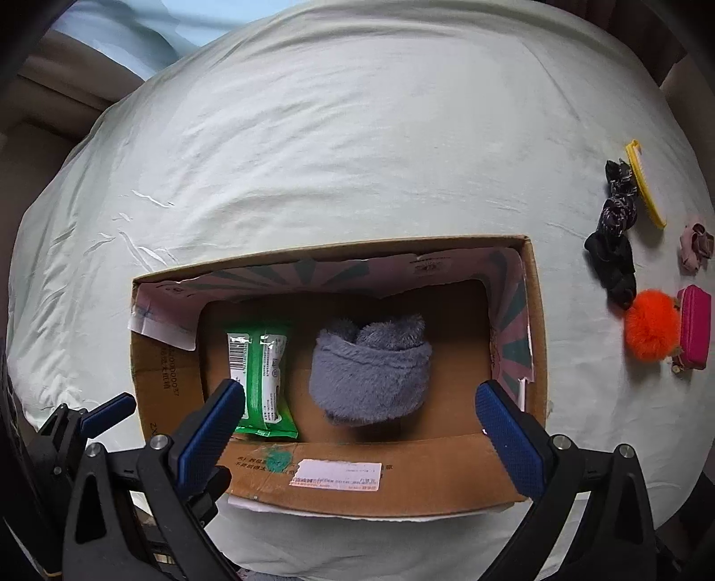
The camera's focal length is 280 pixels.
> What's the 3D distance the point at (524, 170) to the point at (378, 203)? Answer in inches.
About 6.4 inches.
> Can you tell if the point at (246, 98) is closer to the camera than the point at (360, 133)? Write 1 for yes and 0 for no.
0
> Distance of the point at (485, 168) from the lens? Answer in inches.
9.1 inches or so.
> What distance separates the point at (524, 170) from the camera? Answer in inches.
Looks like 8.7 inches.
> Estimate the camera's range to the point at (361, 245). Answer in inches.
The camera is 5.9 inches from the point at (361, 245).
> How far are the point at (360, 133) and the point at (485, 168) from each other? Answer in inches.
Looks like 5.5 inches.
